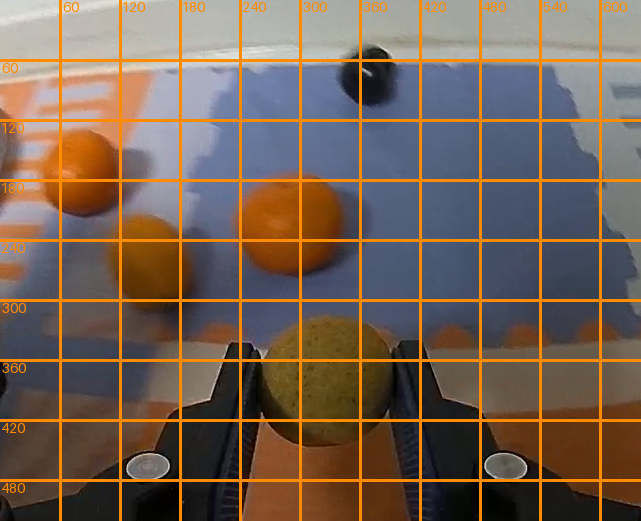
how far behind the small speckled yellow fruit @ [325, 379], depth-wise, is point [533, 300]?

~10.2 cm

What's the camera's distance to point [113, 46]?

~34.4 cm

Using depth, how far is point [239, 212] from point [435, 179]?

~9.2 cm

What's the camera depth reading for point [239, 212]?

~21.8 cm

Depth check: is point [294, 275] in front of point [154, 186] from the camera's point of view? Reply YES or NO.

YES

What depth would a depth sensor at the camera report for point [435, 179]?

~25.3 cm

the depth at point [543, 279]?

~21.4 cm

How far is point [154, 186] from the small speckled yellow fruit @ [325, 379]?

~18.8 cm

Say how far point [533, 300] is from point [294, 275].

~9.3 cm

